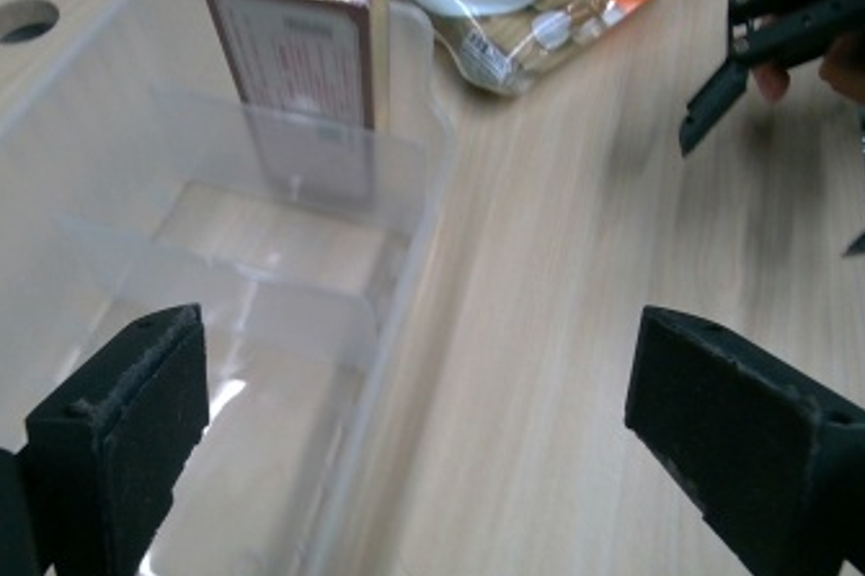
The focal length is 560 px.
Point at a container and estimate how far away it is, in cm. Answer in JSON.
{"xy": [143, 202], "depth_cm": 26.7}
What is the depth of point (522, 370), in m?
0.24
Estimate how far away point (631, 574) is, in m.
0.20
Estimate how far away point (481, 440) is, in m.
0.23
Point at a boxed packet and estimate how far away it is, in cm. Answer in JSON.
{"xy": [512, 34], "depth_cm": 32.6}
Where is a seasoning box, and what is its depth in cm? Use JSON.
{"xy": [303, 37], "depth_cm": 19.1}
